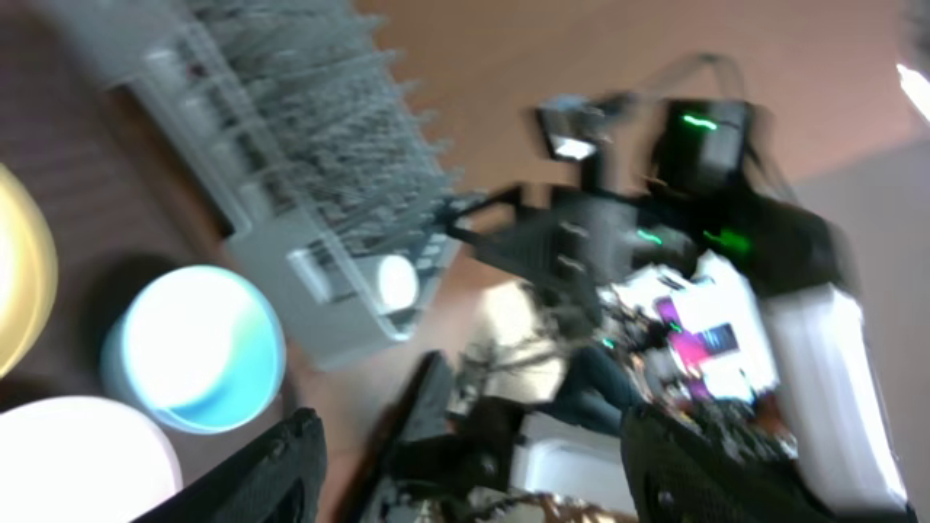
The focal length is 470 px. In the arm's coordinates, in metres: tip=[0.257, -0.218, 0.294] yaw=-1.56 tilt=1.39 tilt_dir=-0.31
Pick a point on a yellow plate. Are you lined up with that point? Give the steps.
Yellow plate: pixel (26, 247)
Going straight down, the gripper lands: left of the picture
Offset right in the picture ≈ -0.034 m (measured parallel to the ground, though from here the point appears right of the landing spot)
Offset up in the picture ≈ 0.156 m
Picture right, in the arm's axes = (cos(yaw), sin(yaw)) = (cos(-1.56), sin(-1.56)) = (0.011, -1.000)
Picture up, in the arm's axes = (-sin(yaw), cos(yaw)) = (1.000, 0.011)
Move = offset right * picture right + offset up * picture up = -0.034 * (0.011, -1.000) + 0.156 * (1.000, 0.011) = (0.156, 0.036) m
Goal = tip + move = (0.257, -0.218) + (0.156, 0.036) = (0.413, -0.182) m
Length of the move = sqrt(0.156^2 + 0.036^2) = 0.160 m
Lined up (within 0.02 m)? 0.160 >= 0.02, so no
